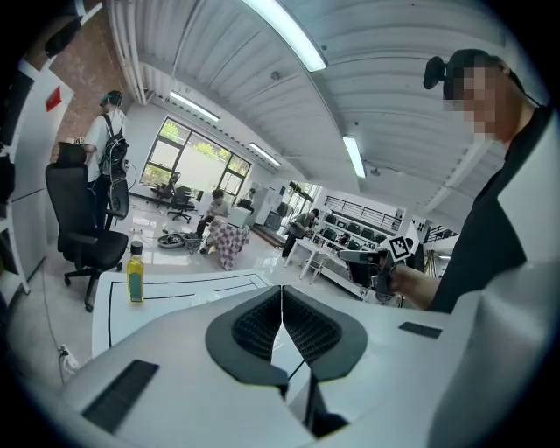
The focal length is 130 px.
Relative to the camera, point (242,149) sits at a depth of 471 centimetres.
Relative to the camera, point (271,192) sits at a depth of 589 centimetres.
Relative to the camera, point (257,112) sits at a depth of 233 centimetres.
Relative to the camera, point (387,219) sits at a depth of 658 centimetres.
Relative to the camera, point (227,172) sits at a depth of 496 centimetres.
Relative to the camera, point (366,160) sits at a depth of 254 centimetres.
